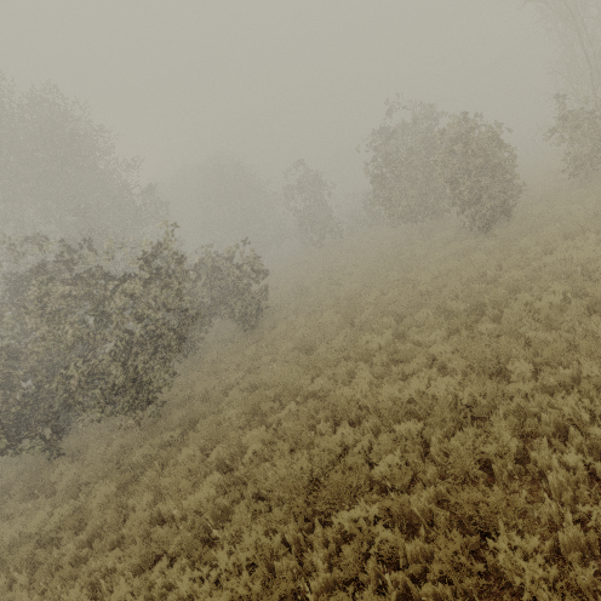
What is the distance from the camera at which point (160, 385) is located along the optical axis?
10955 mm

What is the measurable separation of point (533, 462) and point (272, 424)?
5.57m

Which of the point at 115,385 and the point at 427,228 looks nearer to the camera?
the point at 115,385

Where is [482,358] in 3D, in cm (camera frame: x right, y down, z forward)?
(357, 111, 736)

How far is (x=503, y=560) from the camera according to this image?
13.3 ft

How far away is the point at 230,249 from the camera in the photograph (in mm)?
16290

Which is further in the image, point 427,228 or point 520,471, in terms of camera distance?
point 427,228

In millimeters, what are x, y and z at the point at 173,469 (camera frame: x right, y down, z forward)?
(-2866, 3863, 9224)

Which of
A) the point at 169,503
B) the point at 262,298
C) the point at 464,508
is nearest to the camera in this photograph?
the point at 464,508

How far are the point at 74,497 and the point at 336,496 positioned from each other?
7968mm

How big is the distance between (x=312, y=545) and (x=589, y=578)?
11.0 ft

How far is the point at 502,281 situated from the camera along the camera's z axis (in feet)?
33.0

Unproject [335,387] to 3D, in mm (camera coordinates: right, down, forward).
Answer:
(825, 1982, 8949)

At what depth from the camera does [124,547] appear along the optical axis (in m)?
7.73

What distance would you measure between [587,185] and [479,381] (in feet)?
49.0

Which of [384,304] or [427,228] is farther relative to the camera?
[427,228]

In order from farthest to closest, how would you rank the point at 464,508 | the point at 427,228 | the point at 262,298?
the point at 427,228 > the point at 262,298 > the point at 464,508

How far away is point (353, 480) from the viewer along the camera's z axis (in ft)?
18.7

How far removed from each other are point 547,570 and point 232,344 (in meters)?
15.1

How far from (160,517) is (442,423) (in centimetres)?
577

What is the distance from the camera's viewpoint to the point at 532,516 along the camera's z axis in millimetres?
4541

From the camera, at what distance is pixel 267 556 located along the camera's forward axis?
18.1ft

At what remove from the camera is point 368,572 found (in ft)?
15.1
